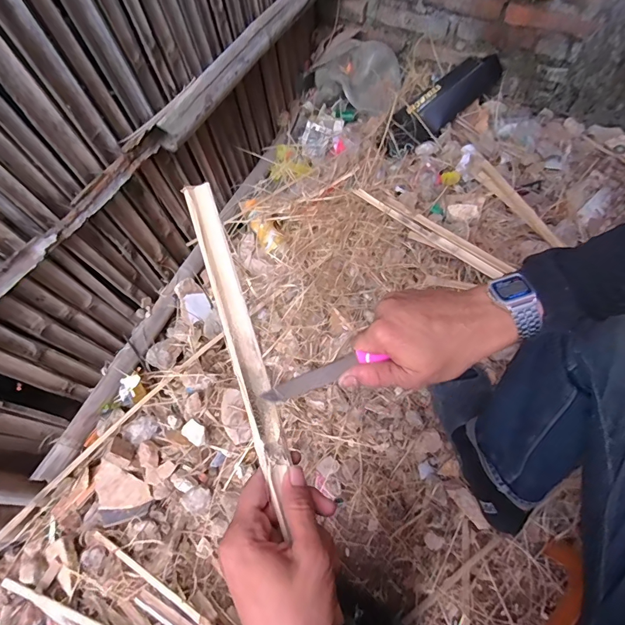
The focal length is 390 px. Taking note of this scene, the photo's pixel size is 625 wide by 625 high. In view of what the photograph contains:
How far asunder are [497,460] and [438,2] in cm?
117.4

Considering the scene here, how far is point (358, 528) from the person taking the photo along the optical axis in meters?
0.737

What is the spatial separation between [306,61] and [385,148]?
16.65 inches

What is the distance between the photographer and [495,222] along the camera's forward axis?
0.957 metres

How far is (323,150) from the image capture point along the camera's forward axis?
3.677 ft

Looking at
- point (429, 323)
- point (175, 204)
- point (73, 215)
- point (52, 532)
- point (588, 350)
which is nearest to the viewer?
point (429, 323)

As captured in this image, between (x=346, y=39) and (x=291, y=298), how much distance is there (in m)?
0.846

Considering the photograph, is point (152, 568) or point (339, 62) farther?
point (339, 62)

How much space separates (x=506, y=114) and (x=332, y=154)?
0.501 m

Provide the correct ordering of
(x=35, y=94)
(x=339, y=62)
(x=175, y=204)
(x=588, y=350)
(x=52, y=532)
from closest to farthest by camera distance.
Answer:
1. (x=588, y=350)
2. (x=35, y=94)
3. (x=52, y=532)
4. (x=175, y=204)
5. (x=339, y=62)

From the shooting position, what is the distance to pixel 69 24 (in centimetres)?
56.6

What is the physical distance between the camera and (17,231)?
0.597 m

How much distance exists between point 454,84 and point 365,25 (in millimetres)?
378

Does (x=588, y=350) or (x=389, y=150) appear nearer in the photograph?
(x=588, y=350)

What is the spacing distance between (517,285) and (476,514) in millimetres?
573

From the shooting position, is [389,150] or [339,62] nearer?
[389,150]

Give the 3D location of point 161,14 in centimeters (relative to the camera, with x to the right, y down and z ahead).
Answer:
(-27.0, -53.3, 68.8)

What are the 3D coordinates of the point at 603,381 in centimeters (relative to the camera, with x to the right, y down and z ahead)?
(30.0, 7.1, 39.7)

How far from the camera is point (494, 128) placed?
1076 mm

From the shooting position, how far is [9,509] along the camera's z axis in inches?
27.10

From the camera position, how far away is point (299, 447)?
0.812 meters

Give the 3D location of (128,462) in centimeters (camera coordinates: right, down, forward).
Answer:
(-34.9, 28.5, 73.0)

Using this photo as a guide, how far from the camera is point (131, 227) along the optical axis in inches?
30.69
